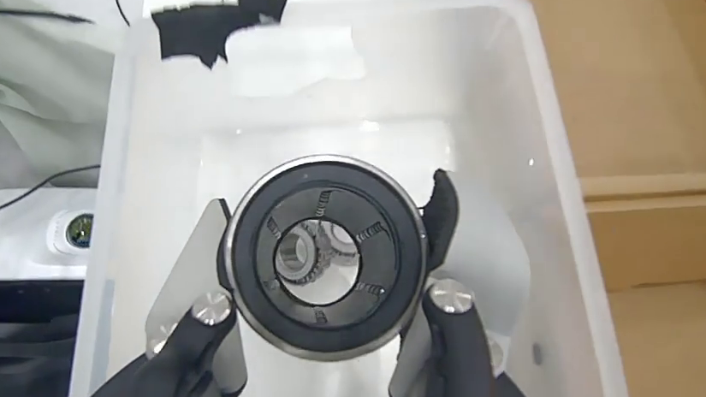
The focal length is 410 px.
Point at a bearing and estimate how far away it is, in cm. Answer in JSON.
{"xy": [391, 258], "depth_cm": 10.1}
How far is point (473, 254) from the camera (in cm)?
9.0
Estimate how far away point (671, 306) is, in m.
0.219
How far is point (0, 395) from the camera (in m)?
0.506
